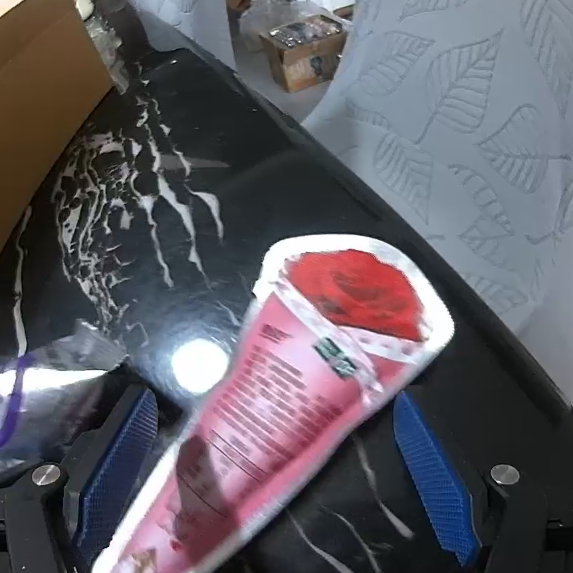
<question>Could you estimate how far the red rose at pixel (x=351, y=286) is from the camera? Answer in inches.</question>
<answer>About 5.5 inches</answer>
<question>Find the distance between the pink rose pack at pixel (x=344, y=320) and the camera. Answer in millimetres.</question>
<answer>About 132 millimetres</answer>
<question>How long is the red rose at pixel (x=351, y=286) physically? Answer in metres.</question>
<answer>About 0.048 metres</answer>
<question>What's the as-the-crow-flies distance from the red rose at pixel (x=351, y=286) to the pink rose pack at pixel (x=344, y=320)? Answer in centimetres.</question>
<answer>About 1.3 centimetres</answer>
